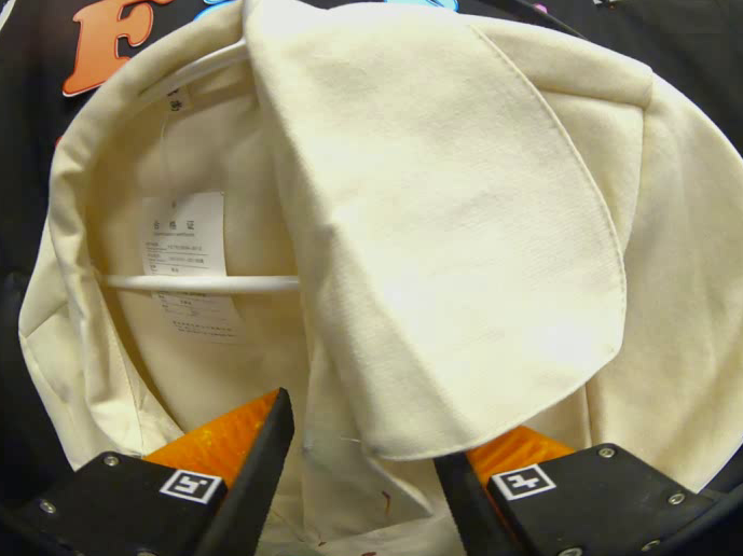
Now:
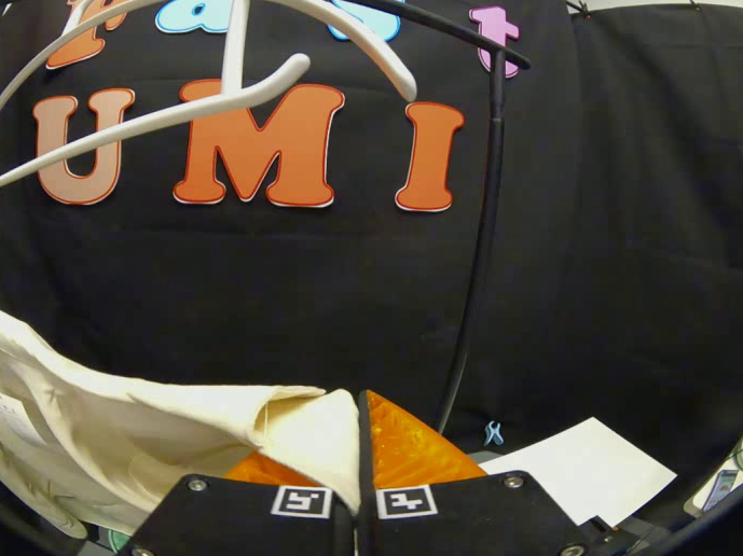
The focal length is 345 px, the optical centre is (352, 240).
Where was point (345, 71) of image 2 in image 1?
hidden
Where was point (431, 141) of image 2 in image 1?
hidden
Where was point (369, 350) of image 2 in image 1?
hidden
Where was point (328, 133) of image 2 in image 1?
hidden
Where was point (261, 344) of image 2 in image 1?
hidden
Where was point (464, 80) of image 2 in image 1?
hidden
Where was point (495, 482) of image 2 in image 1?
on the gripper
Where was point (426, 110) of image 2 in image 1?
hidden
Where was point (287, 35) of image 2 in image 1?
hidden
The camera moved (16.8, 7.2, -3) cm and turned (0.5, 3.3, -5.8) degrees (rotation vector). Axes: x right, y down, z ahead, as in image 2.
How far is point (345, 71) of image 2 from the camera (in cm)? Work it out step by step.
In image 1: hidden, so can't triangulate
Estimated depth ≈ 78.8 cm
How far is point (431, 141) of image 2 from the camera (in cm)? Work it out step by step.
In image 1: hidden, so can't triangulate
Estimated depth ≈ 88.4 cm
